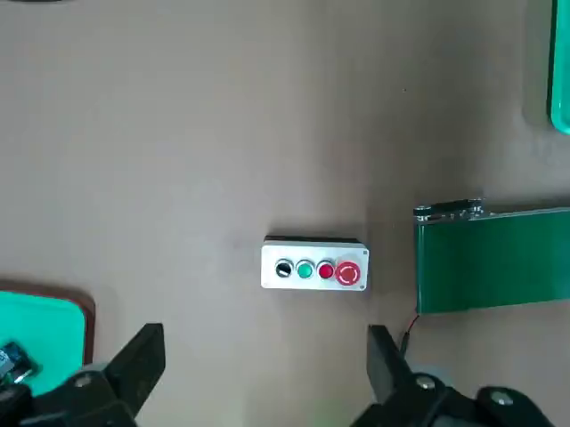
- Compute the depth of pixel (193, 190) in camera coordinates.
A) 33 centimeters
B) 59 centimeters
- B
- Camera-to-box near (313, 267) range?
A) 8 centimeters
B) 15 centimeters
C) 29 centimeters
D) 54 centimeters
- D
- Can you tell me whether pixel (160, 265) or pixel (150, 342) is closer to the camera?
A) pixel (150, 342)
B) pixel (160, 265)
- A
- What's the distance from my viewpoint to pixel (32, 378)?
A) 286 centimeters
B) 607 centimeters
C) 63 centimeters
D) 135 centimeters
- C
